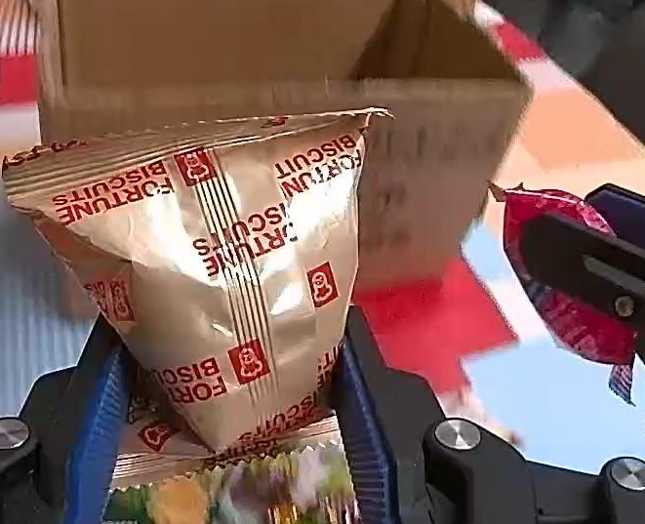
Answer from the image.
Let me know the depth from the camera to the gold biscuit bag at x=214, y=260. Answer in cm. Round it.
10 cm.

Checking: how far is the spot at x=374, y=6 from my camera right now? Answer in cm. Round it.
37 cm.

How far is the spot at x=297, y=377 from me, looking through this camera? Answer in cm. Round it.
11 cm.

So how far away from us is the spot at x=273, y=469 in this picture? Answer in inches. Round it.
11 in.

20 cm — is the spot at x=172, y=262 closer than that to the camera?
Yes.

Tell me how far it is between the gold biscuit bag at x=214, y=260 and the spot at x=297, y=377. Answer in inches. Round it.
1 in.

